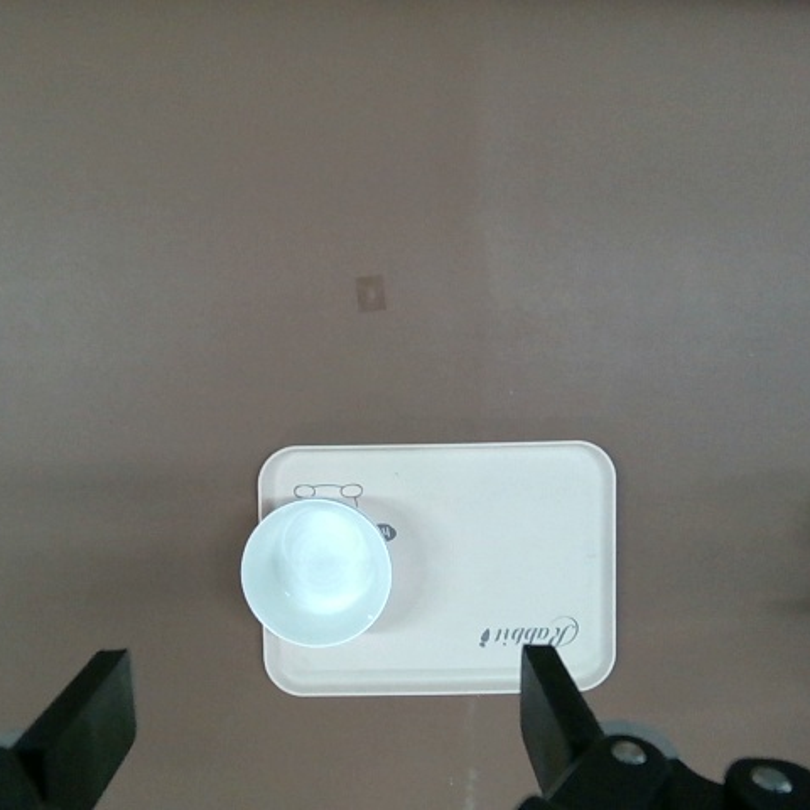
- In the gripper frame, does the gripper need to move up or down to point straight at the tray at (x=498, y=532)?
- down
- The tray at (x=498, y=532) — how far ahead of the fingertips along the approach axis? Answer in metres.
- 0.398 m
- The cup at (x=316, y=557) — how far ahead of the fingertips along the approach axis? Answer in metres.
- 0.385 m
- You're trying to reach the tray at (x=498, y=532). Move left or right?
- right
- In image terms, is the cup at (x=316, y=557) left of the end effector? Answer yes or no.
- yes
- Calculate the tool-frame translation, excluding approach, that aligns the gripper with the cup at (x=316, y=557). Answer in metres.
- 0.037 m left, 0.096 m down
